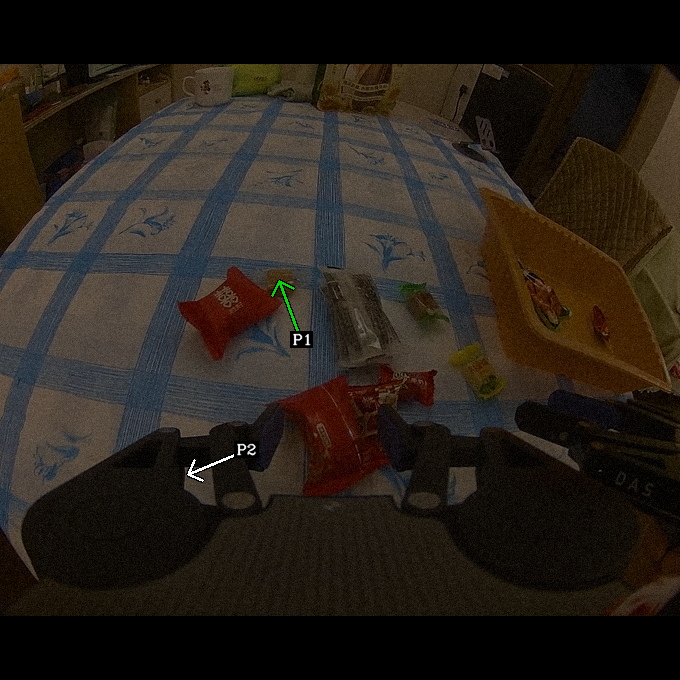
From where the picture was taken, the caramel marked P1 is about 237 millimetres away.
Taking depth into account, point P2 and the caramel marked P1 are 152 millimetres apart.
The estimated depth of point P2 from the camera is 155 millimetres.
